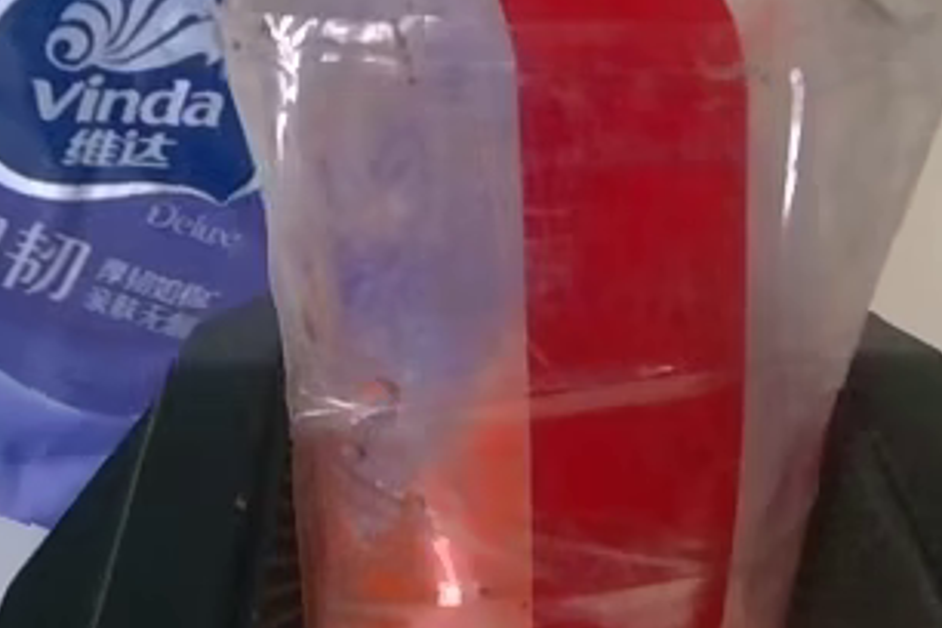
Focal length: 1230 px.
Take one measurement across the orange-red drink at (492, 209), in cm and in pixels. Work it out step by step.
Physical size ≈ 3.6 cm
Endpoints: (269, 209), (903, 209)
Size in pixels = 903 − 269 = 634 px
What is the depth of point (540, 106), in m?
0.063
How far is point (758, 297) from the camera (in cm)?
6.6
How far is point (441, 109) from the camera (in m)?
0.064
